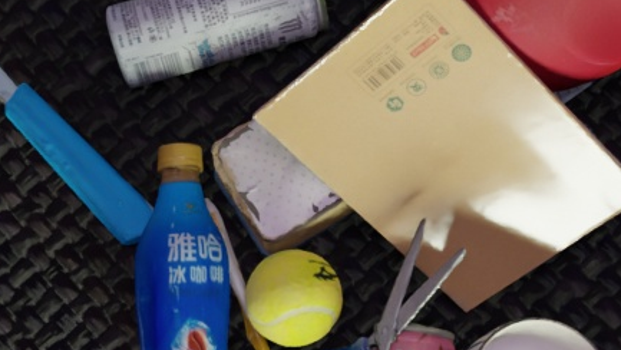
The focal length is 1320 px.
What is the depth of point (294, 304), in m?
0.846
